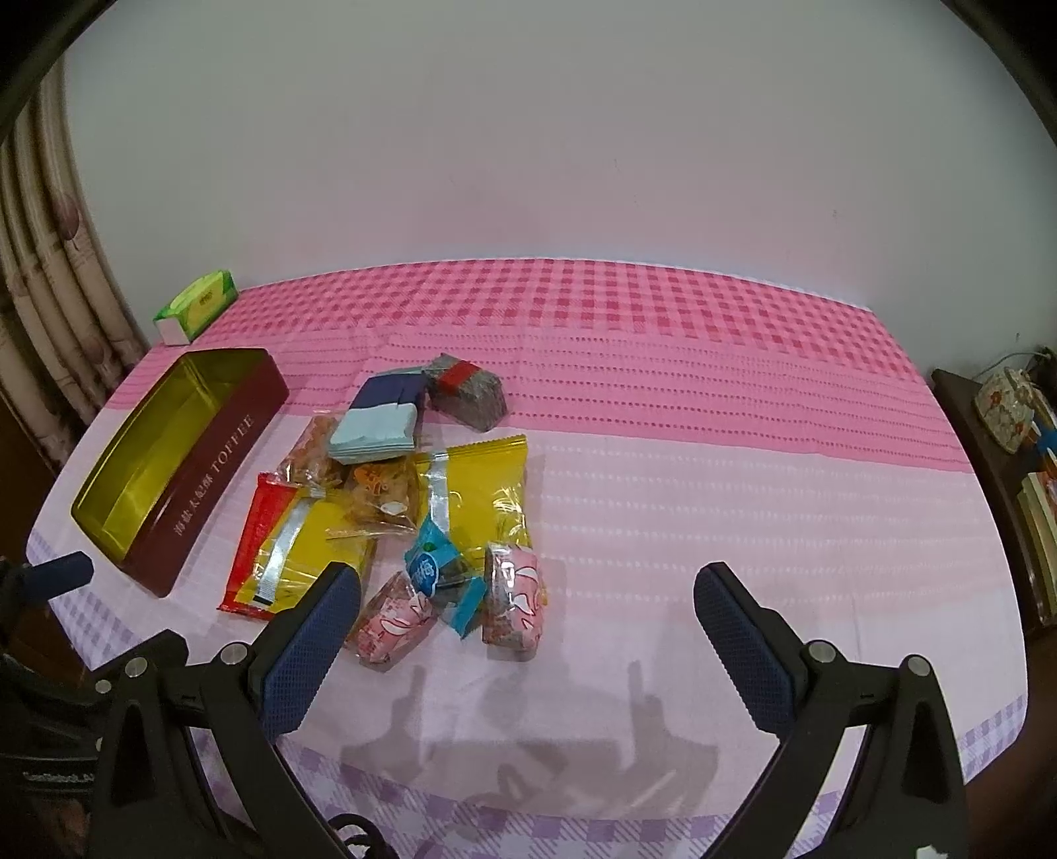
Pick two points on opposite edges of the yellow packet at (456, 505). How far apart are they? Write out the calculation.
Physical span ~ 6.0 cm
Endpoints: (419, 507), (523, 503)
Span in pixels = sqrt((523 - 419)**2 + (507 - 503)**2) = 104 px
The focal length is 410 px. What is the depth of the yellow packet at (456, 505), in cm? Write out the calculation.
Distance from the camera = focal length * physical span / span in pixels = 410 * 6.0 / 104 = 23.7 cm
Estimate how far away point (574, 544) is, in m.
0.229
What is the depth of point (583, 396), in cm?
31.0
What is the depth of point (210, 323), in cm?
48.8
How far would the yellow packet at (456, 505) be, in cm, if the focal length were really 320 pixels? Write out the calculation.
Distance from the camera = focal length * physical span / span in pixels = 320 * 6.0 / 104 = 18.5 cm
